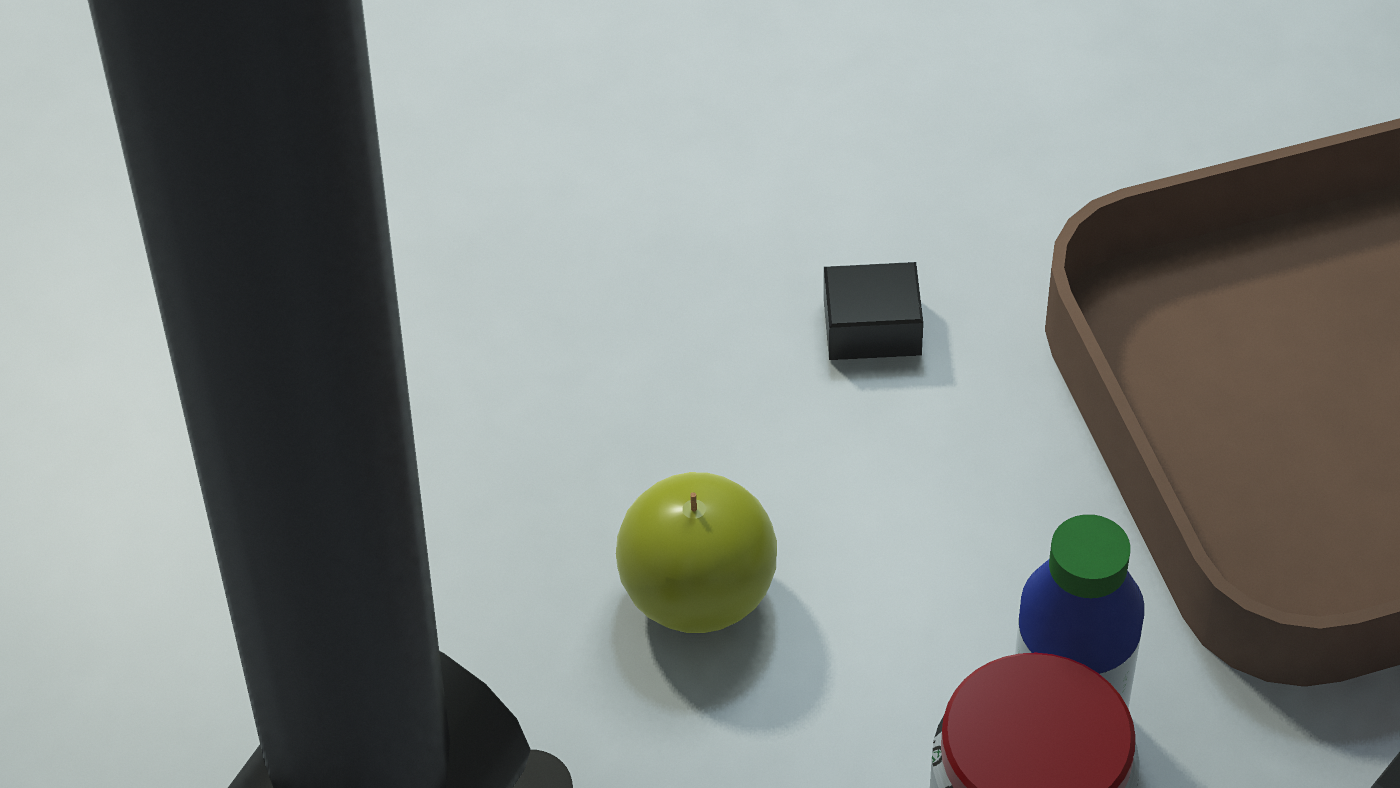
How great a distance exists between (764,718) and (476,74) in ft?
1.34

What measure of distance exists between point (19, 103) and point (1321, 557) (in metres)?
0.68

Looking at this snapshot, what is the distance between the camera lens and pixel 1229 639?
114.2 centimetres

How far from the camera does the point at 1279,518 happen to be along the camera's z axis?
1197 mm

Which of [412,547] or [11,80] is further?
[11,80]

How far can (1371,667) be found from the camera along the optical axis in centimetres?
114.6

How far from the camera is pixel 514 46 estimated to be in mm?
1399

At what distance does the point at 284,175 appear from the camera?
0.65m

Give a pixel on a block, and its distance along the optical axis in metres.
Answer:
(873, 311), 1.248 metres

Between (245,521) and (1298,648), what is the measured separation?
20.69 inches

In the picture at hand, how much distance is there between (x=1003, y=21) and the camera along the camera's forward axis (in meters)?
1.40

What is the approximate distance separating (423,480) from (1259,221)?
1.371 feet

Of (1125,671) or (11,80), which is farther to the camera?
(11,80)

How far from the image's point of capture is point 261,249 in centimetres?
66.5

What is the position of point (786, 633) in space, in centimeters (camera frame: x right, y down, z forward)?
(3.7, 10.3, 117.2)

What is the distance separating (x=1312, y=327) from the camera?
1263 mm

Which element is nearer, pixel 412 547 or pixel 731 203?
pixel 412 547

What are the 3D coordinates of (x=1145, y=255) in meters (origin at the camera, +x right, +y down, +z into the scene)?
(0.212, -0.066, 1.294)
